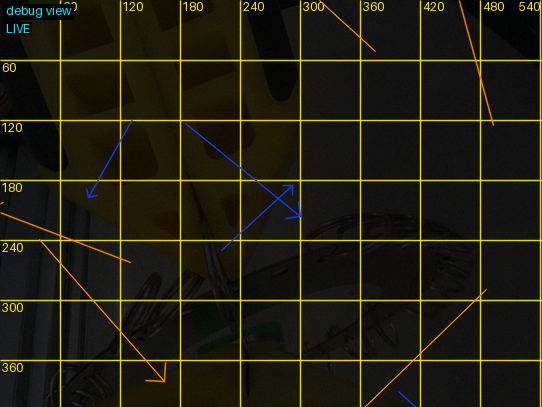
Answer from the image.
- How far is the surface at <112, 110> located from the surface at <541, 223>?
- ~28.4 cm
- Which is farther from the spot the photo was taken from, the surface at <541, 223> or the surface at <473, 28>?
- The surface at <473, 28>
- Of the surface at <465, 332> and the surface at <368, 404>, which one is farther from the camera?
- The surface at <465, 332>
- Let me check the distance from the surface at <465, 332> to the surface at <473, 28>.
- ~24.6 cm
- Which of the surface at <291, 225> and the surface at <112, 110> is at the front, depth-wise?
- The surface at <112, 110>
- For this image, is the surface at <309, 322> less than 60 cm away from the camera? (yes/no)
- Yes
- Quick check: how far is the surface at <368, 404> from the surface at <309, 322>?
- ~19.6 cm
